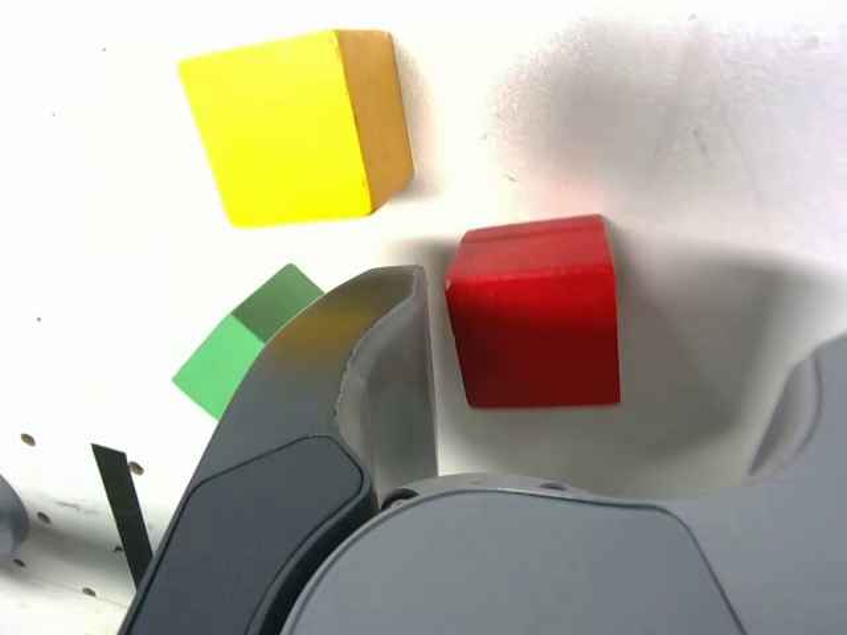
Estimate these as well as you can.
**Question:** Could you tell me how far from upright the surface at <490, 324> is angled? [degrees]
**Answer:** About 86°.

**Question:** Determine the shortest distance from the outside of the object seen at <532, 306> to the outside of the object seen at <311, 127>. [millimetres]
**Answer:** About 22 millimetres.

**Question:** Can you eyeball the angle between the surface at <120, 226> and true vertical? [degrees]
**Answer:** About 90°.

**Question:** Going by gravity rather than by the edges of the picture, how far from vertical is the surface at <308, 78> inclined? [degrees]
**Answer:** About 88°.

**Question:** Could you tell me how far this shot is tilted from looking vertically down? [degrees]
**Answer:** About 31°.

